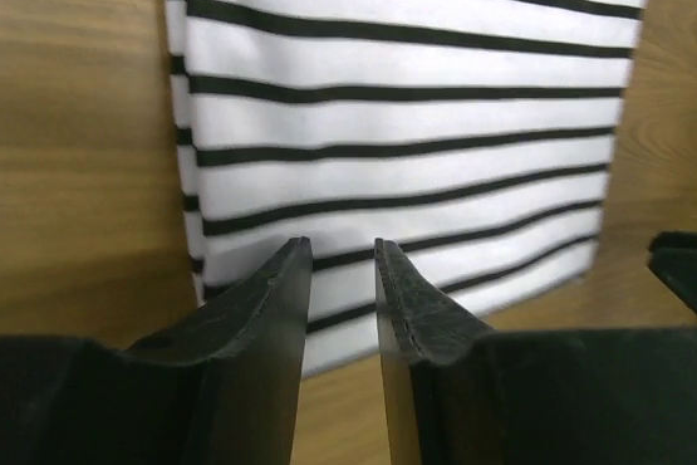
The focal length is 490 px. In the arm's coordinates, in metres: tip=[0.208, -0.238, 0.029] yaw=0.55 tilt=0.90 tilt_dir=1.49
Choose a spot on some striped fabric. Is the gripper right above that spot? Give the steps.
Striped fabric: pixel (401, 59)
Going straight down, the gripper lands at: (312, 236)
Offset right in the image ≈ 0.039 m
Offset up in the image ≈ 0.058 m
Image right, in the arm's axes = (cos(yaw), sin(yaw)) = (cos(0.55), sin(0.55)) = (0.853, 0.523)
Image up, in the arm's axes = (-sin(yaw), cos(yaw)) = (-0.523, 0.853)
Move = offset right × image right + offset up × image up = 0.039 × (0.853, 0.523) + 0.058 × (-0.523, 0.853) = (0.003, 0.070) m
Target = tip + move = (0.208, -0.238) + (0.003, 0.070) = (0.211, -0.168) m
Length of the move = √(0.003² + 0.070²) = 0.070 m
Lined up (within 0.02 m)? 0.070 ≥ 0.02, so no
